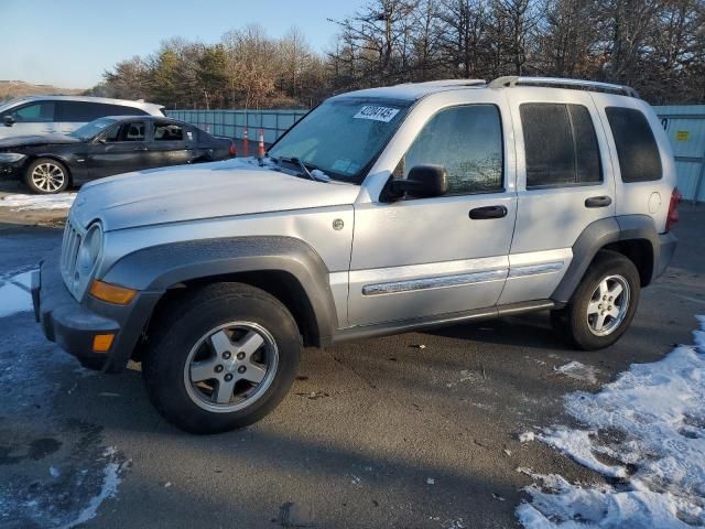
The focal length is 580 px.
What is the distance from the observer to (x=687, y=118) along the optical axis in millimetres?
12438

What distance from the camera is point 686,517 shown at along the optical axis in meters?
2.64

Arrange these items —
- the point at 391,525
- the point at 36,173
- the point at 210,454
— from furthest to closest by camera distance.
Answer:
1. the point at 36,173
2. the point at 210,454
3. the point at 391,525

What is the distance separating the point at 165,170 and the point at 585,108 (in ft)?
9.90

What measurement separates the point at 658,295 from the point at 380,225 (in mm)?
4182

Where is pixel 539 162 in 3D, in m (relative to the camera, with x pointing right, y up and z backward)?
(1.26, 0.69, -3.89)

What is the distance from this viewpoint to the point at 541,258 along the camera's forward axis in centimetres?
396

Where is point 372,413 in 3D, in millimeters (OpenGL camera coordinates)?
(122, -896, -3467)

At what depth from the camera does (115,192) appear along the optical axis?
132 inches

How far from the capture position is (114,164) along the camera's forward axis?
34.9ft

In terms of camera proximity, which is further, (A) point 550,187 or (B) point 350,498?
(A) point 550,187

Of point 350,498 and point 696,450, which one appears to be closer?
point 350,498

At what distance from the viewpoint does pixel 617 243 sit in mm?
4434

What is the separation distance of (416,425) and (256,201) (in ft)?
5.16

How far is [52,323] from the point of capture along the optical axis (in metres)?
2.92

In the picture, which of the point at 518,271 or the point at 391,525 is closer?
the point at 391,525

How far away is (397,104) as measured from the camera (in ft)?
11.9

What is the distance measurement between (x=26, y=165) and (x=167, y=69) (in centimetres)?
5438

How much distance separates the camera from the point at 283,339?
125 inches

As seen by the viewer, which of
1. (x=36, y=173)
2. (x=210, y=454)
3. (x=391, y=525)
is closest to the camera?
(x=391, y=525)

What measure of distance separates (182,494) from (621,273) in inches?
137

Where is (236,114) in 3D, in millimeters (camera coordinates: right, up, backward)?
(-6303, 8156, -31328)

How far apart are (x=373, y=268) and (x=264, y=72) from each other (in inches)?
2047
